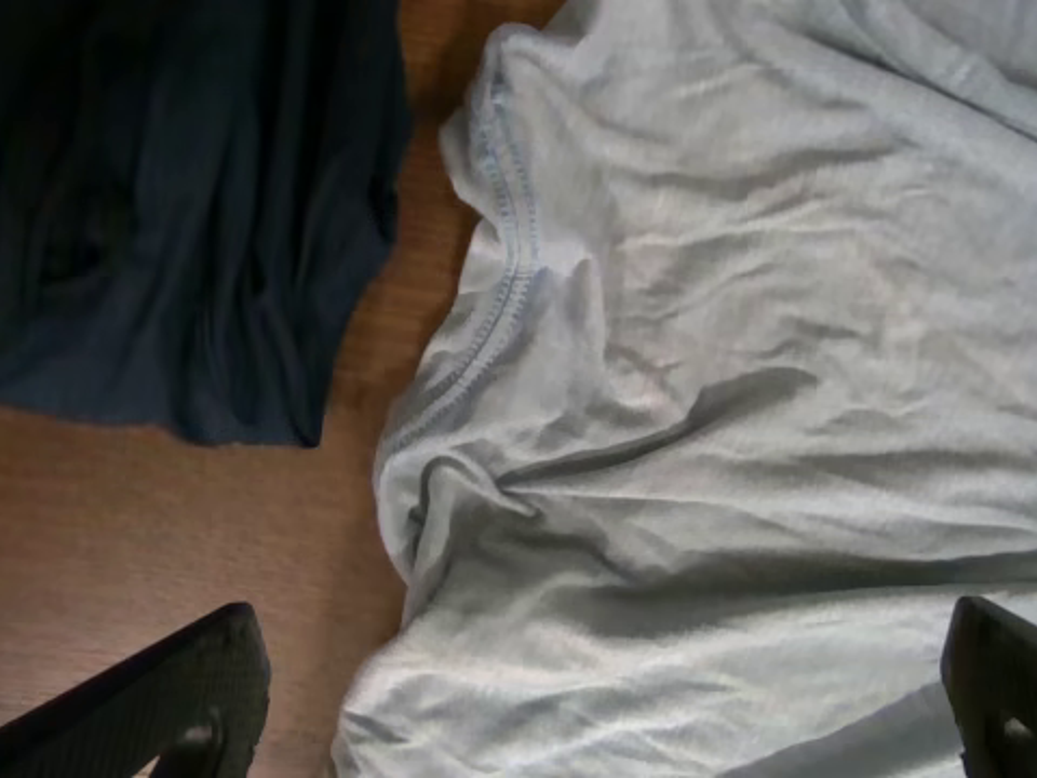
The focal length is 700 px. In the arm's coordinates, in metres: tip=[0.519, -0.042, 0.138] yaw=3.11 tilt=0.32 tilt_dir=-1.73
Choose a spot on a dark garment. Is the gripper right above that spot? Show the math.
Dark garment: at (165, 137)
Going straight down, the gripper lands at: (589, 433)
Gap right in the image ≈ -0.107 m
Gap up in the image ≈ 0.084 m
Image right, in the arm's axes = (cos(yaw), sin(yaw)) = (cos(3.11), sin(3.11)) = (-1.000, 0.032)
Image up, in the arm's axes = (-sin(yaw), cos(yaw)) = (-0.032, -1.000)
Move = gap right × image right + gap up × image up = -0.107 × (-1.000, 0.032) + 0.084 × (-0.032, -1.000) = (0.104, -0.087) m
Goal = tip + move = (0.519, -0.042) + (0.104, -0.087) = (0.623, -0.129) m
Length of the move = √(0.104² + (-0.087)²) = 0.136 m
Lined up (within 0.02 m)? 0.136 ≥ 0.02, so no
